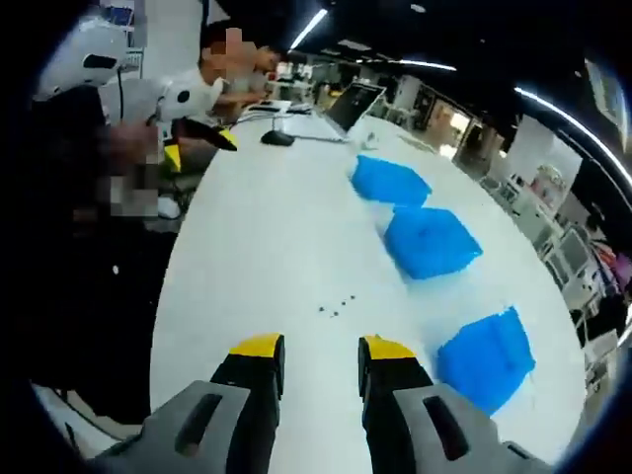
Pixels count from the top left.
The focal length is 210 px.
Input: How far from the camera would you say the mouse at (277, 138) is? In inches, please. Tell me briefly.
Output: The depth is 21.3in.
Input: Estimate the distance between the camera and the laptop at (346, 104). In inches, please. Tell me briefly.
Output: It's about 28.8in away.
Input: Estimate depth: pixel (451, 250). In inches, please. Tell me briefly.
Output: Roughly 14.2in.
